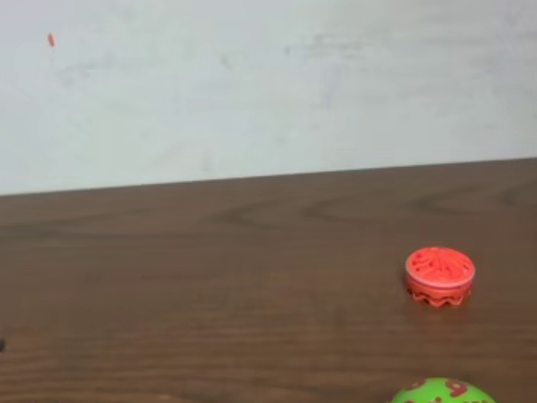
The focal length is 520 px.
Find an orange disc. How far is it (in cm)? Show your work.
Location: (439, 267)
Edges: (406, 276), (472, 276)
Size in the image = 472 − 406 = 66 px
Actual size ≈ 4.9 cm
Depth = focal length × actual size ÷ size in the image = 520 × 4.9 ÷ 66 = 38.6 cm
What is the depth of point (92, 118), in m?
0.559
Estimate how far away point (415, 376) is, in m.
0.329
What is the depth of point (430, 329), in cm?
36.7
